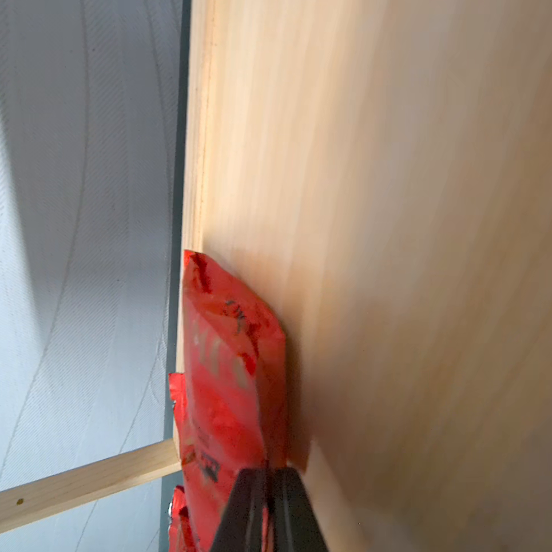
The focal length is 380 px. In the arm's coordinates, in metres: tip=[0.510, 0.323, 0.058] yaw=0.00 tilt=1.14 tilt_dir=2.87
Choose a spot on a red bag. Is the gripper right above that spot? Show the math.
Red bag: at (229, 392)
Where the gripper would land: (335, 466)
Offset right in the image ~ -0.017 m
Offset up in the image ~ 0.018 m
Image right, in the arm's axes = (cos(yaw), sin(yaw)) = (cos(0.00), sin(0.00)) = (1.000, 0.000)
Image up, in the arm's axes = (-sin(yaw), cos(yaw)) = (0.000, 1.000)
Move = offset right * image right + offset up * image up = -0.017 * (1.000, 0.000) + 0.018 * (0.000, 1.000) = (-0.017, 0.018) m
Target = tip + move = (0.510, 0.323) + (-0.017, 0.018) = (0.493, 0.341) m
Distance to move = sqrt((-0.017)**2 + 0.018**2) = 0.025 m
Lined up (within 0.02 m)? 0.025 >= 0.02, so no
